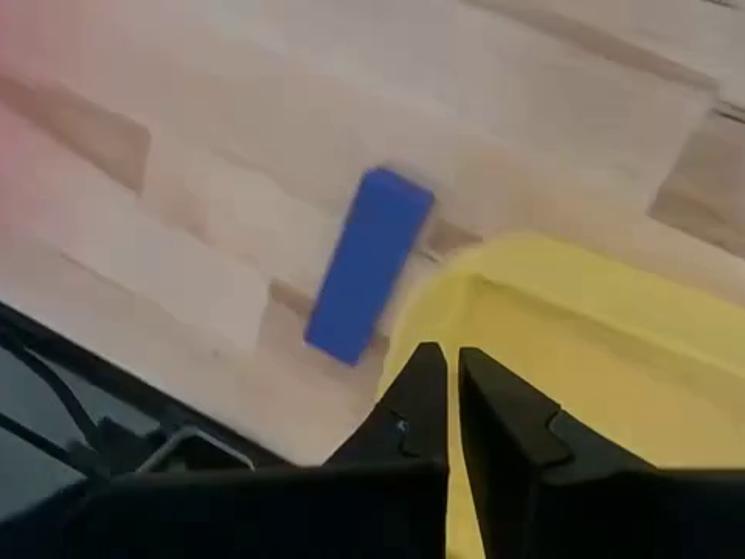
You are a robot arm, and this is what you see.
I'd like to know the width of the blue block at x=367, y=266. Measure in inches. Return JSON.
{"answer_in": 1.0}
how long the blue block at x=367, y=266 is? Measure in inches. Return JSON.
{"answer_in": 3.0}
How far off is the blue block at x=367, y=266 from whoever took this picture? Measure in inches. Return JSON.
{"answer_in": 7.5}
